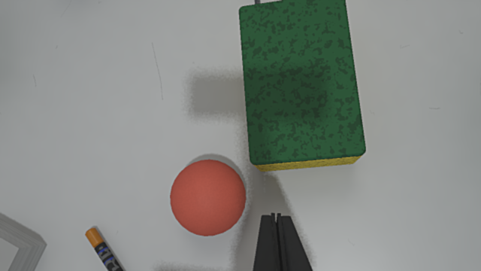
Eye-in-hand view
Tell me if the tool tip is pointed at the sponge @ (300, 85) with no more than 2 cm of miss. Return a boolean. False
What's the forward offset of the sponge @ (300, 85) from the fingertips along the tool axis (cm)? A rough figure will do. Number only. 7
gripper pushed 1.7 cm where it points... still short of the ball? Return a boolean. True
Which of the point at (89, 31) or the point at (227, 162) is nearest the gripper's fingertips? point at (227, 162)
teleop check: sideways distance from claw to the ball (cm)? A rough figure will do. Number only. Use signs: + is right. -3
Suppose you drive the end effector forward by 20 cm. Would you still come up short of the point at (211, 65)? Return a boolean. False
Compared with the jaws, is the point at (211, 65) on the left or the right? left
